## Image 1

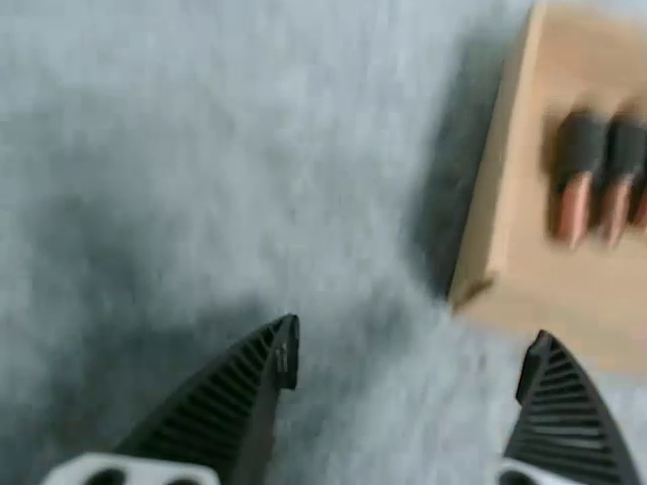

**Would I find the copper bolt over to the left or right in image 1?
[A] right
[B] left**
A

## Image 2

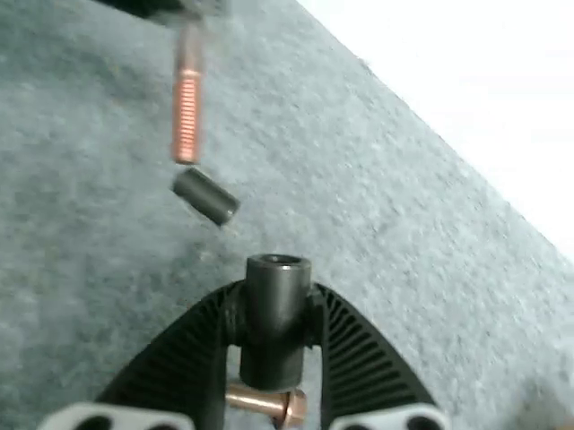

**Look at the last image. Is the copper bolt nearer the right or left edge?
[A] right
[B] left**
B

